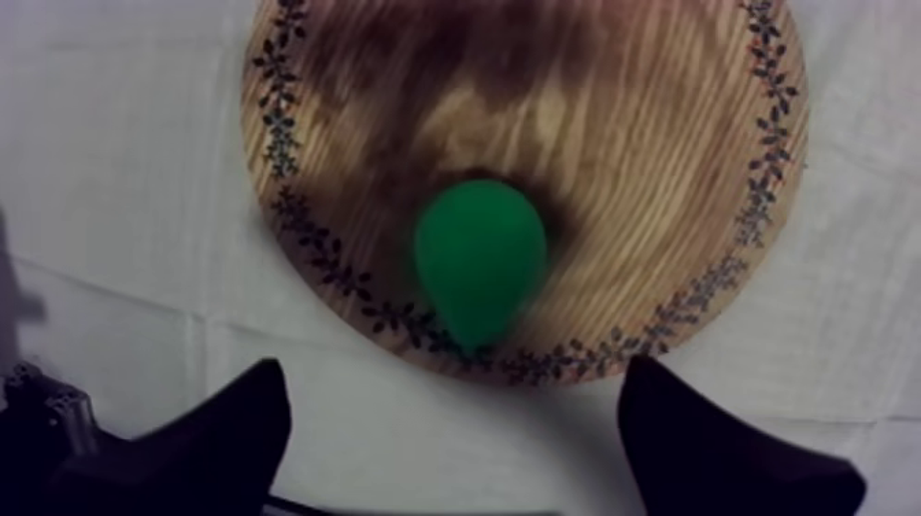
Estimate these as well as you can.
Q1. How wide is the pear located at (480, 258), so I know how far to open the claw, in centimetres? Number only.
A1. 6.2

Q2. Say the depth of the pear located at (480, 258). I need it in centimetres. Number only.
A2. 23.1

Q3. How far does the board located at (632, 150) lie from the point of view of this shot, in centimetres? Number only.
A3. 26.0

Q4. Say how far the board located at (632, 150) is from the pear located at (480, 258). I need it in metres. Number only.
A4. 0.100

